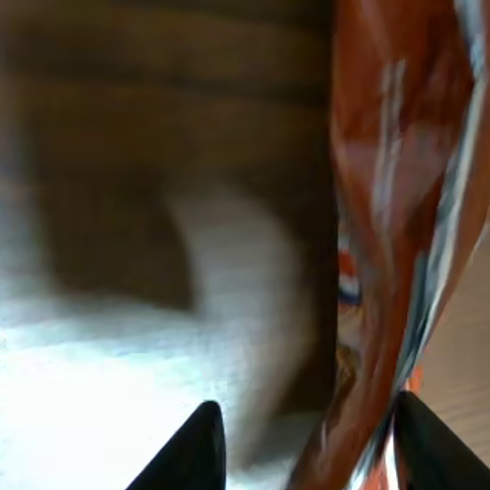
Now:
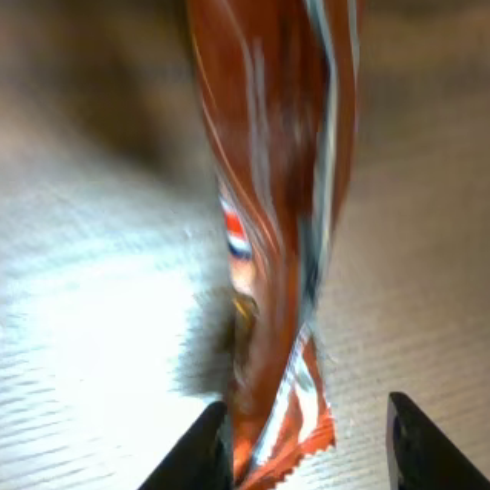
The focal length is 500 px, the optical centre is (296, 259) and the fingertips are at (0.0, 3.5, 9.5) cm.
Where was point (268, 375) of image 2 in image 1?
[352, 440]
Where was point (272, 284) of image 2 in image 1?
[377, 335]
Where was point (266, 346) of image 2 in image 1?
[358, 405]
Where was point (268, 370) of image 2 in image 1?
[353, 434]
